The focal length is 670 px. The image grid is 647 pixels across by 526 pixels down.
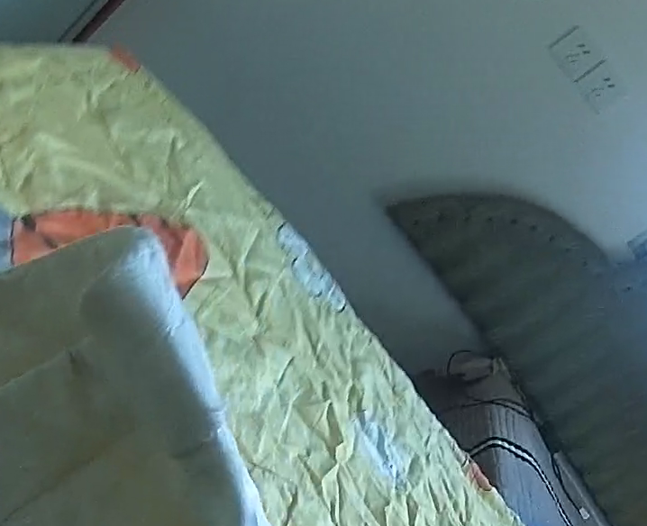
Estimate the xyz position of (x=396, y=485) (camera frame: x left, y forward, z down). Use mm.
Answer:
(-64, 543, 184)

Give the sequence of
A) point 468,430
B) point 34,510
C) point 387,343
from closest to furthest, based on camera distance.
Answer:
point 34,510
point 468,430
point 387,343

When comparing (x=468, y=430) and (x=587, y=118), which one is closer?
(x=468, y=430)

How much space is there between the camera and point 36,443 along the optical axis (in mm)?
141

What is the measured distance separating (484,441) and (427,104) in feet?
2.240

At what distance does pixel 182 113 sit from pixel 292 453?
372 mm

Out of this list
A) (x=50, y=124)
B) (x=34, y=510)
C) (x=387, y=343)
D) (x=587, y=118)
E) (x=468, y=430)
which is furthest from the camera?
(x=387, y=343)

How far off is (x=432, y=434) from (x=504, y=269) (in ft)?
2.554

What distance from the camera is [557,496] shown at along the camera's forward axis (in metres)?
1.182

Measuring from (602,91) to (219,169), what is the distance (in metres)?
1.010

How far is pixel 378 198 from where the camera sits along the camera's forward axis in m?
1.430

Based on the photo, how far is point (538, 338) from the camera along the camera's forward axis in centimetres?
143.1

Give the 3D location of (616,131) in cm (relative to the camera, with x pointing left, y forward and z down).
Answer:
(-62.7, 133.3, -30.1)

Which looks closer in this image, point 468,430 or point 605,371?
point 468,430

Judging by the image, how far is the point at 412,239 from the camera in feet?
4.673

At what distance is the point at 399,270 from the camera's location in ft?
4.793

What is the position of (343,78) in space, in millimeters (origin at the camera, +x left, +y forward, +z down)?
(-48, 1379, -388)

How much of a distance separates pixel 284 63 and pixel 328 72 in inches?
3.71

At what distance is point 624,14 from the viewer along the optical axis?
1263 millimetres

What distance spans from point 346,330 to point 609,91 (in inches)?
38.68

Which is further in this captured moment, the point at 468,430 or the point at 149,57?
the point at 149,57

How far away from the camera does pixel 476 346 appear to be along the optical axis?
146.8cm

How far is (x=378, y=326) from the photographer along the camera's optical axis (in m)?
1.495
